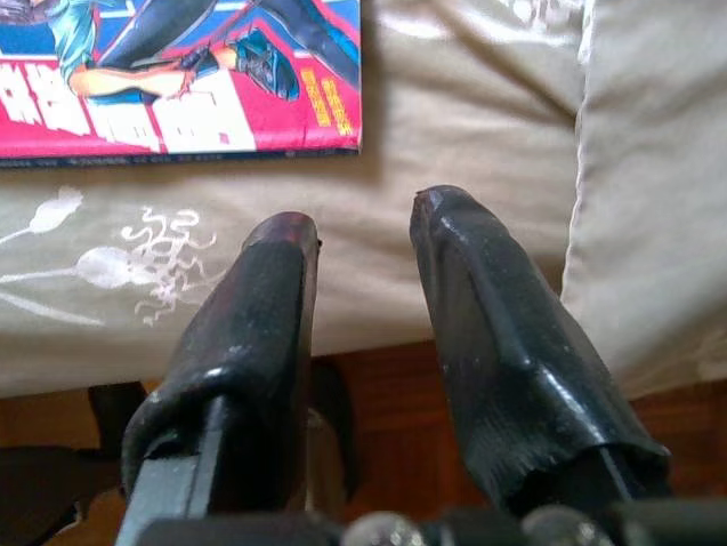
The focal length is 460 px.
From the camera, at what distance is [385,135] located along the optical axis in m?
0.229

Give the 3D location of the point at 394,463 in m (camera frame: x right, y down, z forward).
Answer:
(0.055, 0.346, 0.831)

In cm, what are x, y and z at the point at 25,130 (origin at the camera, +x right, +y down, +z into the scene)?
(-17.5, -7.3, 23.2)

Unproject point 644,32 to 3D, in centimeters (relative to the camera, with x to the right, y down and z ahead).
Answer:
(11.5, -9.8, 18.5)

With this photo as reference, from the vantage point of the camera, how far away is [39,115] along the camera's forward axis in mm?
232

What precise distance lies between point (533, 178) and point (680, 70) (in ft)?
0.231

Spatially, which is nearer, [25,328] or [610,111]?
[610,111]

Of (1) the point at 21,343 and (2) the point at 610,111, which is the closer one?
(2) the point at 610,111

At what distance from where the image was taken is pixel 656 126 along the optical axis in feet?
0.608

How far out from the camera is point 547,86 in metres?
0.220

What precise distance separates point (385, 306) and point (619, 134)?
13.7 cm

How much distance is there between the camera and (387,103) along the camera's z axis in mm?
228

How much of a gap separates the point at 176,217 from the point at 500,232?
8.16 inches

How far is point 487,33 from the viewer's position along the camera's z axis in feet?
0.723

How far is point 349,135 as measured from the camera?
22.3 cm

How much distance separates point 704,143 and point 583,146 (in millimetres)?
51

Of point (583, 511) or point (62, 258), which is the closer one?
point (583, 511)

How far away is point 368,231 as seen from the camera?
0.769 feet

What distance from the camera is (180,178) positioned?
238 millimetres

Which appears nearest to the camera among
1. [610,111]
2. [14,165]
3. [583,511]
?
[583,511]

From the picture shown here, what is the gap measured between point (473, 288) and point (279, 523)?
0.128ft

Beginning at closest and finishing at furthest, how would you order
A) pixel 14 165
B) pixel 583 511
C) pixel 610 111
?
1. pixel 583 511
2. pixel 610 111
3. pixel 14 165

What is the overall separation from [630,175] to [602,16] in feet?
0.237
